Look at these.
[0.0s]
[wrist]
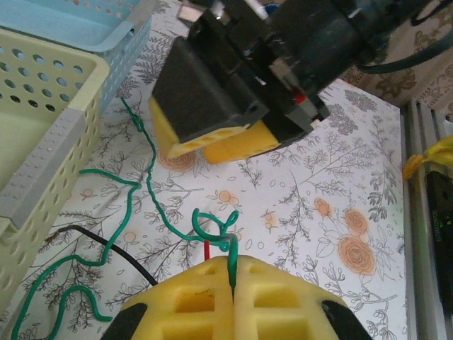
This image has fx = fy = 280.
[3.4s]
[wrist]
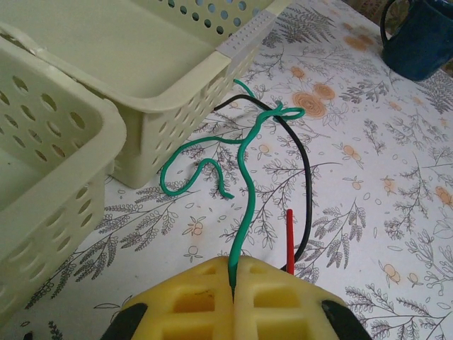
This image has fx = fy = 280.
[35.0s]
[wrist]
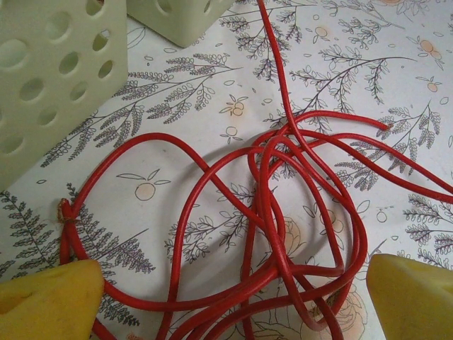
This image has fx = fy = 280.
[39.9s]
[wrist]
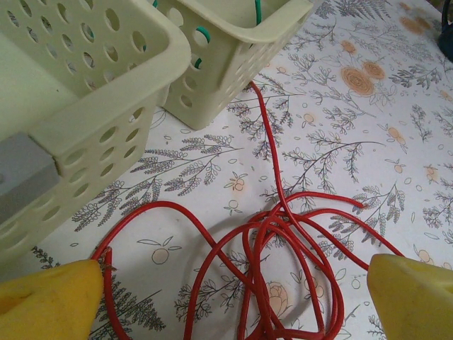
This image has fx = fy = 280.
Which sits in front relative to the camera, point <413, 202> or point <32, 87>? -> Looks like point <32, 87>.
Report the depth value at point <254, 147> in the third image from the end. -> Estimated at 23.3 centimeters.
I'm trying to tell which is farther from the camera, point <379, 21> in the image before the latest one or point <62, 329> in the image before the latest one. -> Point <379, 21> in the image before the latest one.
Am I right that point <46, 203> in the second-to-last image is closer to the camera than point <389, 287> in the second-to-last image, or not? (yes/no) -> No.
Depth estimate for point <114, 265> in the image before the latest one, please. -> The depth is 10.5 centimeters.
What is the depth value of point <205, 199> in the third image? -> Somewhere near 12.4 centimeters.
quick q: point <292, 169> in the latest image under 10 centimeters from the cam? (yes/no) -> No.
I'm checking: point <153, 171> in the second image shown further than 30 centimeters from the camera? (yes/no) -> No.
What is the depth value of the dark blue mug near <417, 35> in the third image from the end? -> Looks like 37.0 centimeters.
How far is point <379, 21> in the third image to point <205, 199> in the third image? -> Approximately 19.9 centimeters.
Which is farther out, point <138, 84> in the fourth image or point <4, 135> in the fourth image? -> Point <4, 135> in the fourth image lies farther out.
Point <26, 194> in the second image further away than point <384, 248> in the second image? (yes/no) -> No.
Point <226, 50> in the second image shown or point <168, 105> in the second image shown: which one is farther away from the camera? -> Point <226, 50> in the second image shown is farther.
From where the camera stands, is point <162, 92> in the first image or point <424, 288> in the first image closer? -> Point <162, 92> in the first image, it seems.
